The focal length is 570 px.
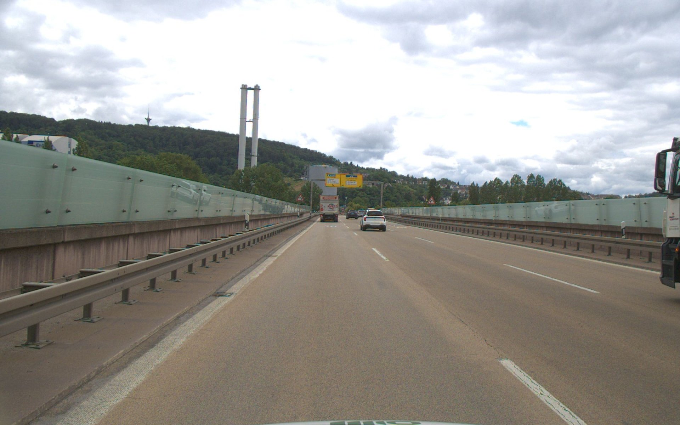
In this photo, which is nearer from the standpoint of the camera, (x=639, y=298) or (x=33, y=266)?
(x=33, y=266)

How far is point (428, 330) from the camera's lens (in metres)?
7.47

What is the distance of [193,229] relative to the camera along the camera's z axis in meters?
16.5

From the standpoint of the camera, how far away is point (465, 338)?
707 cm

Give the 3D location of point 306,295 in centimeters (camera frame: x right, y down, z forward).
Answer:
(-71, 151, 1049)

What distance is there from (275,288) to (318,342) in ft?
15.4

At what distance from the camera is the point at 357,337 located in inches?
277

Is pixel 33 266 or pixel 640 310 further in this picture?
pixel 640 310

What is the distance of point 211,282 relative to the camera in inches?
452

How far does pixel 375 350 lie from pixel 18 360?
3541 mm

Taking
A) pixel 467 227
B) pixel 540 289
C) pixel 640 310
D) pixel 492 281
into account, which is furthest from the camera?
pixel 467 227

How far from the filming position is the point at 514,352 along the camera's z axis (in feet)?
20.6

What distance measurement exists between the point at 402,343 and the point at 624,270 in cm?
1185

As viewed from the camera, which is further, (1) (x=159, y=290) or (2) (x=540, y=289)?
(2) (x=540, y=289)

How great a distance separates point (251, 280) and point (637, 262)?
12.5 m

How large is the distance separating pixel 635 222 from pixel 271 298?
16.4 m

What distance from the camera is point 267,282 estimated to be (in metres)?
12.2

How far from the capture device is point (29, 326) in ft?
16.2

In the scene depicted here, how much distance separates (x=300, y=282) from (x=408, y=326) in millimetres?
4983

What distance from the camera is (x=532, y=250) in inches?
965

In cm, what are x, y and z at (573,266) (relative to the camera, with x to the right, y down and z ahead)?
(681, 164, 1707)

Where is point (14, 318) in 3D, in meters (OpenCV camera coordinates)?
(-2.79, 0.88, 4.82)

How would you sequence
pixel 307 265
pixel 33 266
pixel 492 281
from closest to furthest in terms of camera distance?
pixel 33 266 → pixel 492 281 → pixel 307 265
